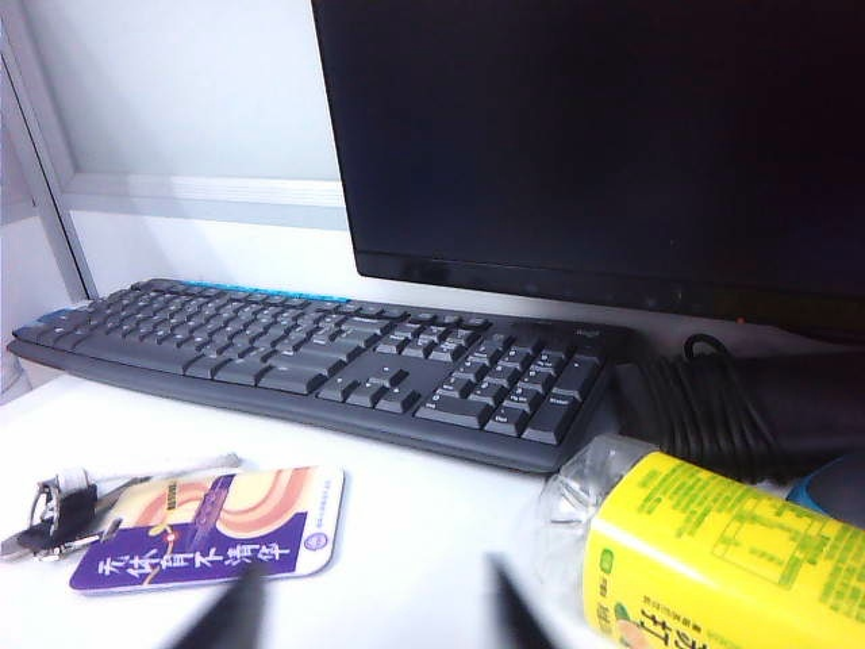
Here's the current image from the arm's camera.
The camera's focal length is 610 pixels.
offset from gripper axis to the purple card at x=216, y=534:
Left by 3.9 inches / down by 6.1 inches.
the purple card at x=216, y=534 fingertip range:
8.8 inches.
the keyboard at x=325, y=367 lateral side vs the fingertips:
Left.
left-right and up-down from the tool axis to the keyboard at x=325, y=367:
Left by 2.7 inches / down by 5.6 inches.
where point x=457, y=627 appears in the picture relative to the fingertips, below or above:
Below.
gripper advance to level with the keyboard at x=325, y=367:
9.8 inches.
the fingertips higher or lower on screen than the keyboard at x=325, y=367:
Lower.
